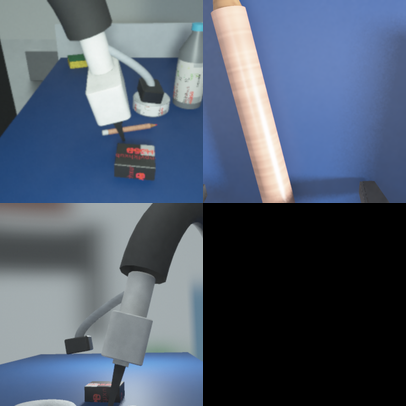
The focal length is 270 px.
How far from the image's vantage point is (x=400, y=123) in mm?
89

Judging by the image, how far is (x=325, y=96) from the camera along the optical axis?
3.53 inches

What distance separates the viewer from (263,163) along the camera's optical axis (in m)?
0.084

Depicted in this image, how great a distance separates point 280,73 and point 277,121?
0.016m

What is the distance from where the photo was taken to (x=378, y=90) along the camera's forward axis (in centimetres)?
8.8

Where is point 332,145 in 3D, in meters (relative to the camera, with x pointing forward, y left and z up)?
(0.092, -0.010, -0.015)

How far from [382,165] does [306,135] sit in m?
0.028

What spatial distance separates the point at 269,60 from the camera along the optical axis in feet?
0.294

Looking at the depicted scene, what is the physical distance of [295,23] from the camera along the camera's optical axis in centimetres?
8.7

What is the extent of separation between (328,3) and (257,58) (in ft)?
0.093

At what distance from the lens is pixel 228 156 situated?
0.096 meters

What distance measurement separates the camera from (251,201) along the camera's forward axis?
0.098m

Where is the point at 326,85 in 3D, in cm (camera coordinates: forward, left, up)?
(8.9, -0.8, 0.5)

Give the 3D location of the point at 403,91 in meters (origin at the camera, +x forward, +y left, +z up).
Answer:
(0.087, -0.032, 0.003)

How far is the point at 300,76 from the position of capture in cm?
8.9
